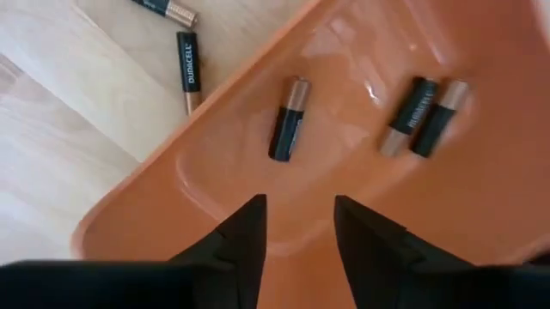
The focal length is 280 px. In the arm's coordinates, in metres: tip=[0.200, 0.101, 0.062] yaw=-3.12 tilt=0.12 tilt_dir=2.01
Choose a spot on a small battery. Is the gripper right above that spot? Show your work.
Small battery: pixel (290, 110)
Where the gripper would land: (291, 144)
Offset right in the image ≈ 0.000 m
Offset up in the image ≈ 0.019 m
Image right, in the arm's axes = (cos(yaw), sin(yaw)) = (cos(-3.12), sin(-3.12)) = (-1.000, -0.022)
Image up, in the arm's axes = (-sin(yaw), cos(yaw)) = (0.022, -1.000)
Move = offset right × image right + offset up × image up = 0.000 × (-1.000, -0.022) + 0.019 × (0.022, -1.000) = (0.000, -0.019) m
New position = tip + move = (0.200, 0.101) + (0.000, -0.019) = (0.200, 0.082) m
Distance to move = √(0.000² + (-0.019)²) = 0.019 m
Lined up (within 0.02 m)? 0.019 < 0.02, so yes
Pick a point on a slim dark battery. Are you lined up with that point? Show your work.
Slim dark battery: pixel (187, 45)
Where the gripper would land: (291, 144)
Offset right in the image ≈ -0.052 m
Offset up in the image ≈ 0.052 m
Image right, in the arm's axes = (cos(yaw), sin(yaw)) = (cos(-3.12), sin(-3.12)) = (-1.000, -0.022)
Image up, in the arm's axes = (-sin(yaw), cos(yaw)) = (0.022, -1.000)
Move = offset right × image right + offset up × image up = -0.052 × (-1.000, -0.022) + 0.052 × (0.022, -1.000) = (0.053, -0.051) m
New position = tip + move = (0.200, 0.101) + (0.053, -0.051) = (0.253, 0.050) m
Distance to move = √(0.053² + (-0.051)²) = 0.074 m
Lined up (within 0.02 m)? 0.074 ≥ 0.02, so no
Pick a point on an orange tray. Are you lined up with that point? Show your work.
Orange tray: pixel (467, 196)
Where the gripper would land: (291, 144)
Offset right in the image ≈ 0.093 m
Offset up in the image ≈ -0.020 m
Image right, in the arm's axes = (cos(yaw), sin(yaw)) = (cos(-3.12), sin(-3.12)) = (-1.000, -0.022)
Image up, in the arm's axes = (-sin(yaw), cos(yaw)) = (0.022, -1.000)
Move = offset right × image right + offset up × image up = 0.093 × (-1.000, -0.022) + (-0.020) × (0.022, -1.000) = (-0.093, 0.018) m
New position = tip + move = (0.200, 0.101) + (-0.093, 0.018) = (0.107, 0.119) m
Distance to move = √((-0.093)² + 0.018²) = 0.095 m
Lined up (within 0.02 m)? 0.095 ≥ 0.02, so no
